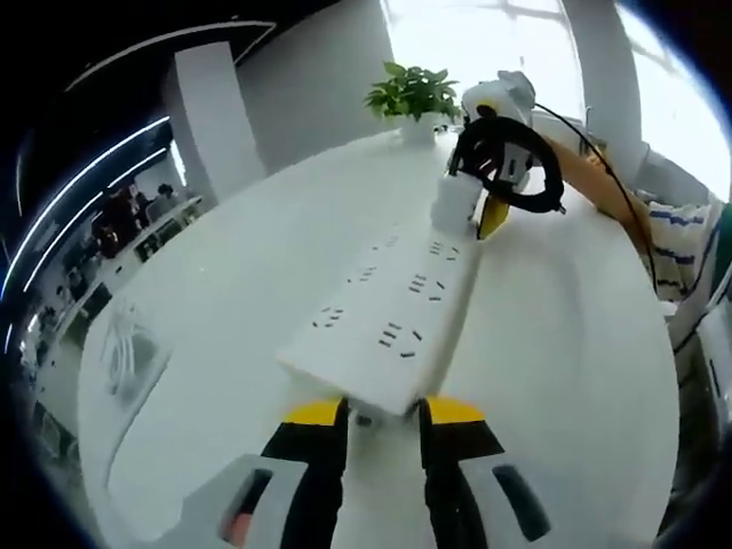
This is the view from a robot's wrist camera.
Q: How far does the camera sit from the point at x=293, y=182? Roughly is fine.
A: 67cm
Q: How far does the camera sit from the point at x=444, y=387? Roughly is fine.
A: 13cm
Q: How far does the camera sit from the point at x=556, y=190? Roughly is fine.
A: 14cm
Q: How far does the camera sit from the point at x=211, y=148? Roughly is fine.
A: 170cm
Q: How far does the camera sit from the point at x=442, y=112? Roughly is fine.
A: 73cm
Q: How far does the camera sit from the point at x=312, y=259? Roughly is fine.
A: 28cm
Q: How far is the point at x=211, y=148 away from the point at x=556, y=190? Roughly is fine.
A: 276cm
Q: depth of the point at x=411, y=121
Roughly is fine.
A: 74cm
